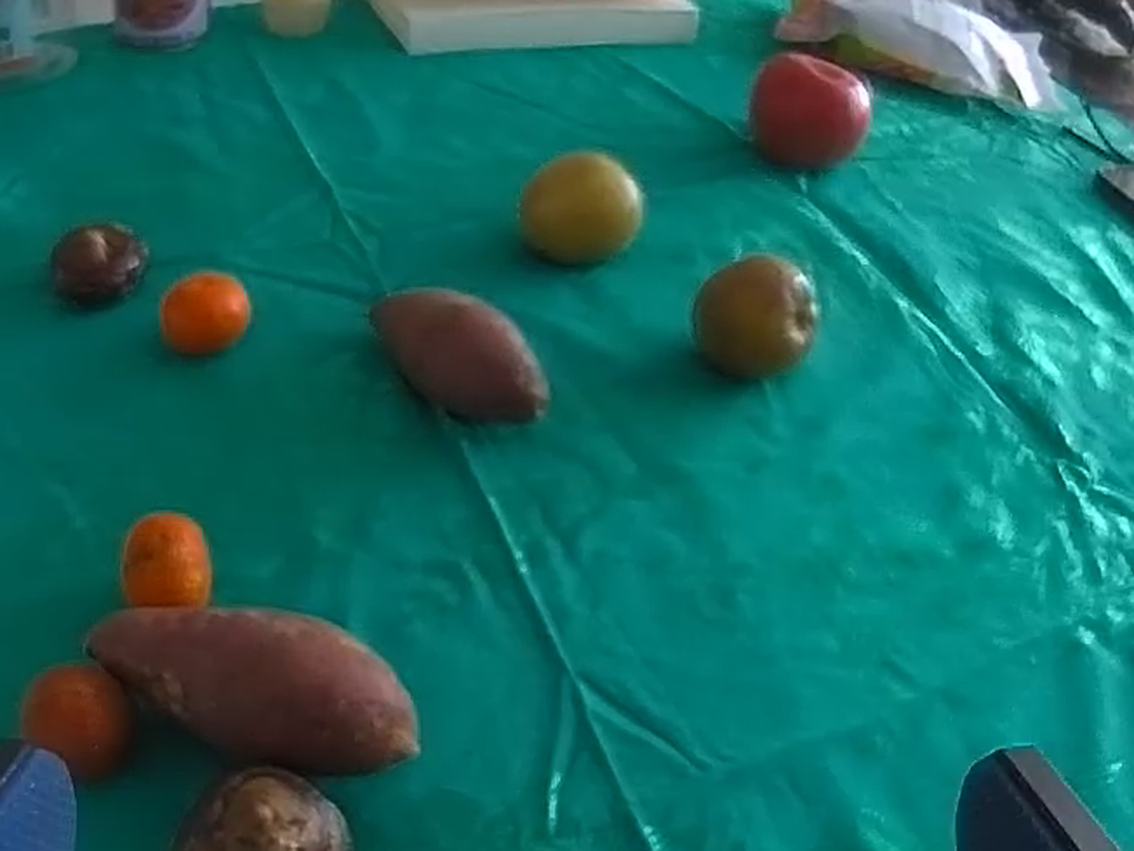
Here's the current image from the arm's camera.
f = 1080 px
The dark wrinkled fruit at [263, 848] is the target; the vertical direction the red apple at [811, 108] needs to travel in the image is down.
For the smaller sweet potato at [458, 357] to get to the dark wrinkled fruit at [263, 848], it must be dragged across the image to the left.
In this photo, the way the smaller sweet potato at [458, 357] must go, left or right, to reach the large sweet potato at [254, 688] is left.
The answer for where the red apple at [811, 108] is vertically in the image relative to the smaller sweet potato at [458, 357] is up.
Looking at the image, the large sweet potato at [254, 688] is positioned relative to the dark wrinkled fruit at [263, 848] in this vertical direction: up.
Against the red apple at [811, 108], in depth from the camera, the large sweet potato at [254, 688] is closer.
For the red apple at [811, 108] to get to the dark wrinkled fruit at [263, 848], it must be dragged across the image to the left.
